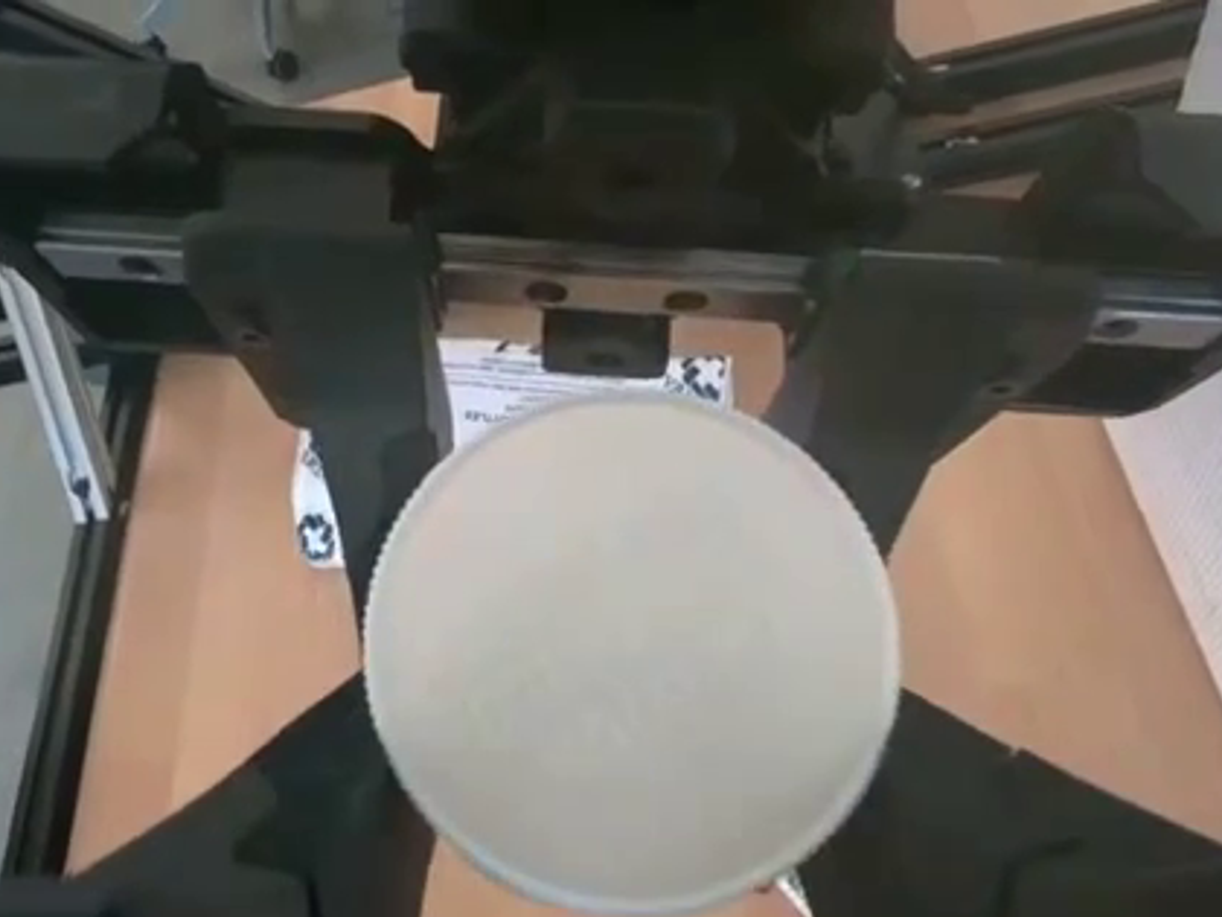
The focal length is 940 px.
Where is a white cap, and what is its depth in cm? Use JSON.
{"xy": [635, 615], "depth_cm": 7.7}
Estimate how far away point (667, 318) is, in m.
0.14
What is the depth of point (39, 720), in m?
0.44
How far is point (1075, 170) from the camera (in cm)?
11.1
